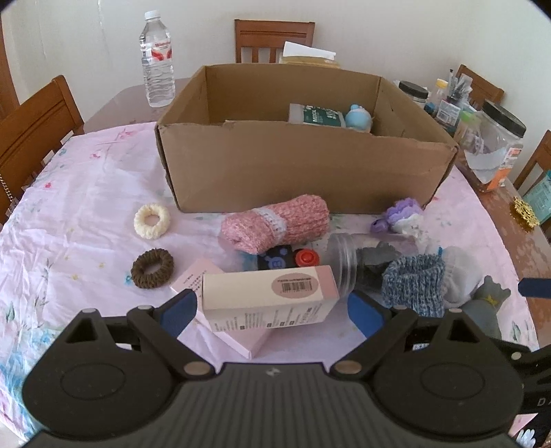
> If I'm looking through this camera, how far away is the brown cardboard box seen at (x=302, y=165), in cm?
The camera is 22.1 cm from the brown cardboard box seen at (x=302, y=165).
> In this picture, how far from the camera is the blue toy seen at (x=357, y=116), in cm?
Roughly 36.2 cm from the viewpoint.
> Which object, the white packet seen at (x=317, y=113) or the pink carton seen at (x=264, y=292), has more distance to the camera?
My answer is the white packet.
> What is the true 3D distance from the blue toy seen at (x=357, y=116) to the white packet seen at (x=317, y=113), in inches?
Looks like 2.7 in.
